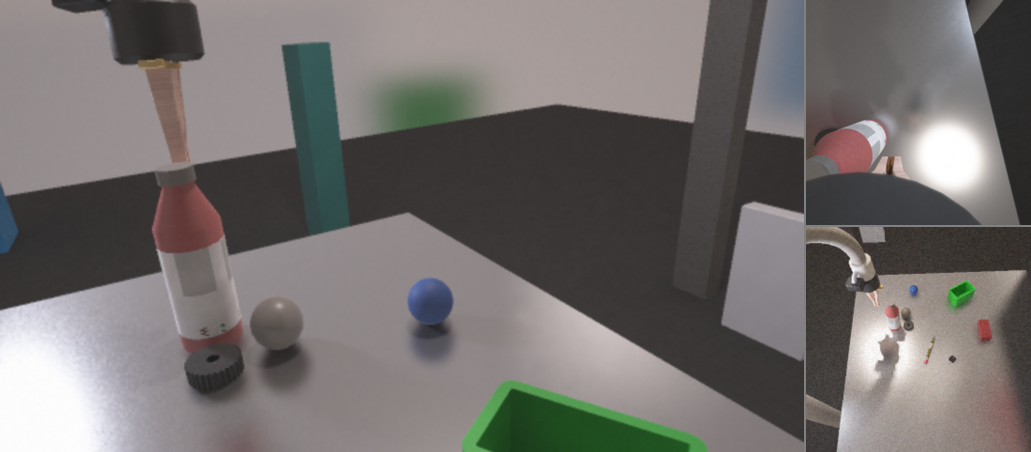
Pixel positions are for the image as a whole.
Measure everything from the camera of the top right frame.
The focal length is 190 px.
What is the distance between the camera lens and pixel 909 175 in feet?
0.975

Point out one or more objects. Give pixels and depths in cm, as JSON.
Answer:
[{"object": "bottle", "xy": [844, 151], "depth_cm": 15.7}]

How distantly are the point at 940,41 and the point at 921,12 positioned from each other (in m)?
0.051

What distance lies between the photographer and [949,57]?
28.6 cm

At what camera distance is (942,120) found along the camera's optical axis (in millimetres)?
292

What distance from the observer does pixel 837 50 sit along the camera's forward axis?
285 mm

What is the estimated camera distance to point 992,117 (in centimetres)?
29.2

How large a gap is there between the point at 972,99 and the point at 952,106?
3.0 cm

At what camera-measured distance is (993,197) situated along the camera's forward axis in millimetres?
300

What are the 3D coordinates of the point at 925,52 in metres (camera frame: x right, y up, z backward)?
(0.011, 0.089, -0.286)

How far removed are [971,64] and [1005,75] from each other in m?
0.875

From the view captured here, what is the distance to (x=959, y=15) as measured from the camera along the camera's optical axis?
0.283 m

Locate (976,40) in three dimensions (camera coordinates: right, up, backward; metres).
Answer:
(0.309, 0.391, -1.049)

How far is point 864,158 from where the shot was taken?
0.569 feet
